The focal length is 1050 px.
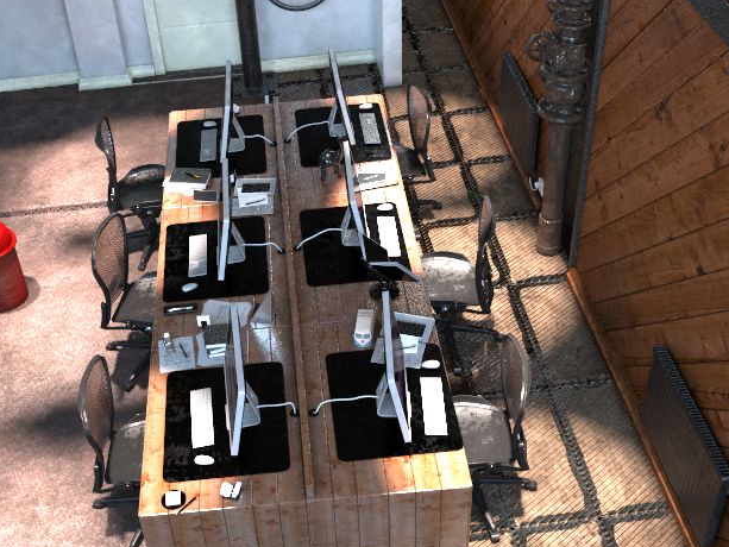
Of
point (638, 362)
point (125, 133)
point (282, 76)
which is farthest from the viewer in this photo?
point (282, 76)

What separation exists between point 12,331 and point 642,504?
4541mm

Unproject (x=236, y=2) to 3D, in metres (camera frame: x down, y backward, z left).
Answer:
(-2.50, -9.75, 1.19)

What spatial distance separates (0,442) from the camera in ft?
22.2

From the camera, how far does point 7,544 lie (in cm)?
617

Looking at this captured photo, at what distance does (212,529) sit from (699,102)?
334cm

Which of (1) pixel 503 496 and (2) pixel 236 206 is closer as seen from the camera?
(1) pixel 503 496

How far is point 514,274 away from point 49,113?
489 cm

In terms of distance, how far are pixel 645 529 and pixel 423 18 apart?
22.2 feet

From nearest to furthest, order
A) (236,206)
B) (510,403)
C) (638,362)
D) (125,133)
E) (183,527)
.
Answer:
(183,527)
(510,403)
(638,362)
(236,206)
(125,133)

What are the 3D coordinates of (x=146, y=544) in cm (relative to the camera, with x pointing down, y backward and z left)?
(144, -555, 116)

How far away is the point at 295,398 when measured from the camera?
6.01 m

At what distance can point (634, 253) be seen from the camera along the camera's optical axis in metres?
6.64

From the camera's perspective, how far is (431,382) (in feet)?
19.9

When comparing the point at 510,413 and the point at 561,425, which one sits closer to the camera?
the point at 510,413

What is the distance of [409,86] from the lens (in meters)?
8.22

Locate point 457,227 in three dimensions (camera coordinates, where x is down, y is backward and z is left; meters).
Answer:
(-0.36, -8.47, -0.74)

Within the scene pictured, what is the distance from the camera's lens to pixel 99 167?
366 inches

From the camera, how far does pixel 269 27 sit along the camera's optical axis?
10302mm

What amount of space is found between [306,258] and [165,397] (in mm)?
1475

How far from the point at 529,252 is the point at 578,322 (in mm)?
856

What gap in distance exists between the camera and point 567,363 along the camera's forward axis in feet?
23.7

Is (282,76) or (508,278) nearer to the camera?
(508,278)
